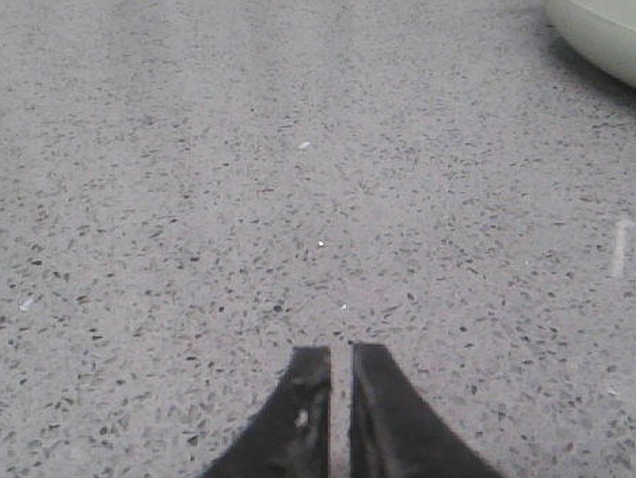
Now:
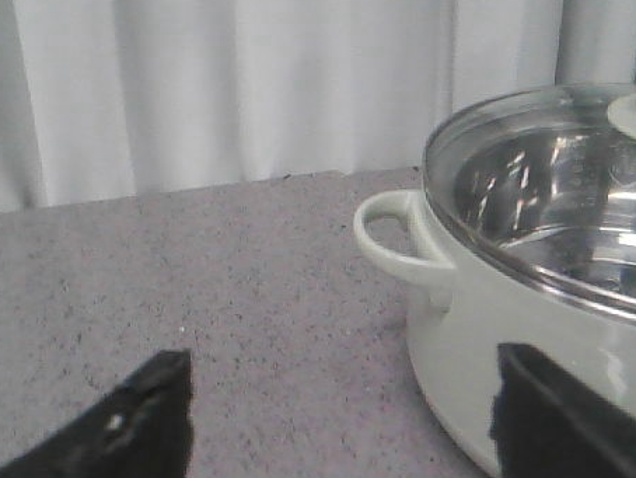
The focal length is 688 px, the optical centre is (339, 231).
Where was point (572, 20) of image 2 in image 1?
out of view
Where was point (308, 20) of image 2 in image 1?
out of view
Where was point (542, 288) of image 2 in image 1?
out of view
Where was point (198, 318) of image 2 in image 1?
out of view
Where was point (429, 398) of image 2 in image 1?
[570, 1]
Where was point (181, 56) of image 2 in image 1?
out of view
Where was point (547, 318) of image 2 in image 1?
out of view
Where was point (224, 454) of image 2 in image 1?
[321, 66]
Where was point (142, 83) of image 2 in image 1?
out of view
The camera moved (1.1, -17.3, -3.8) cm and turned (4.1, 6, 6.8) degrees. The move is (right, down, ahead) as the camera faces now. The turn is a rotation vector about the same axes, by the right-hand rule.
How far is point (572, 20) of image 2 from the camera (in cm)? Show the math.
In image 1: out of view, so can't triangulate
Depth by eye ≈ 65.0 cm
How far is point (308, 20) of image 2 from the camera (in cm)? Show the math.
In image 1: out of view, so can't triangulate
Depth by eye ≈ 58.1 cm
